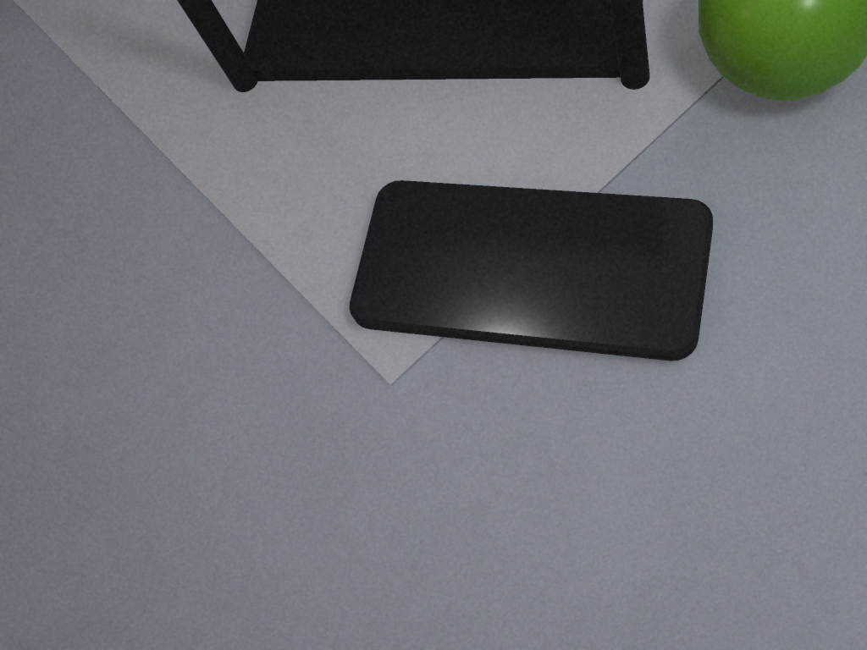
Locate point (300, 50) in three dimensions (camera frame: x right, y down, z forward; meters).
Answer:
(-0.069, -0.141, 0.583)

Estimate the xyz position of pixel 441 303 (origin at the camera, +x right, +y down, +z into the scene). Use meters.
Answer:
(0.004, -0.010, 0.506)

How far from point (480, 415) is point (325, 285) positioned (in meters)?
0.101

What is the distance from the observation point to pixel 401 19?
57.6cm

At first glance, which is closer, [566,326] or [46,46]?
[566,326]

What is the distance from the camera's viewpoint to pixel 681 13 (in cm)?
54.9

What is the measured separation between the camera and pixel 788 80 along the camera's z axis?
47.7cm

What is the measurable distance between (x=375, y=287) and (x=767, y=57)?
19.5 cm

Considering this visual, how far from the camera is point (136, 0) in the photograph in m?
0.637

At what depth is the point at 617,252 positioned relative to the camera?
1.627 ft

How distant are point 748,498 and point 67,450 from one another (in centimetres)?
30.7

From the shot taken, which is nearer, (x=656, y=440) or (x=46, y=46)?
(x=656, y=440)

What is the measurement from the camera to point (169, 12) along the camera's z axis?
62.7cm

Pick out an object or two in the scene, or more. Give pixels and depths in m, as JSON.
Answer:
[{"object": "phone", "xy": [536, 267], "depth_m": 0.502}]

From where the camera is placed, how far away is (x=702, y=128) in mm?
523

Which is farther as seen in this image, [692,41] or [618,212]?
[692,41]

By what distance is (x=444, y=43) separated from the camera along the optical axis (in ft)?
1.848

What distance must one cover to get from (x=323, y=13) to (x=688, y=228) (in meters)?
0.228
